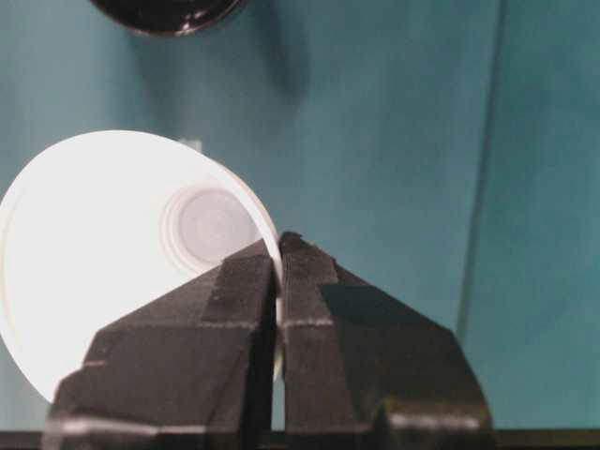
What distance separates the spot at pixel (293, 49) from the camera?
1) 28 centimeters 2) 13 centimeters
1
Does the camera see the spot at pixel (76, 285) at a greater distance than the spot at pixel (547, 53)?
1) No 2) Yes
1
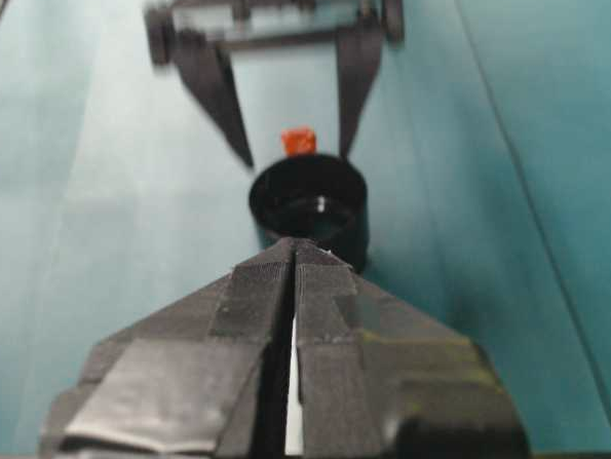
What distance separates the spot at pixel (129, 188) from the camera?
1) 26 centimeters 2) 50 centimeters
2
Does the camera see the spot at pixel (235, 195) at a greater distance than the spot at pixel (118, 6)?
1) No 2) Yes
1
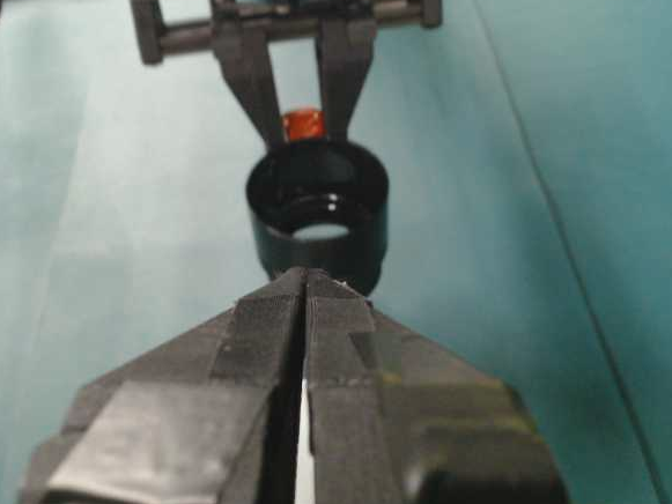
What distance separates the spot at pixel (532, 364) from the camera?
1) 19 centimeters 2) 83 centimeters 3) 40 centimeters
3
Does the camera see the spot at pixel (19, 348) at a greater distance than the spot at pixel (341, 456)?
1) Yes 2) No
1
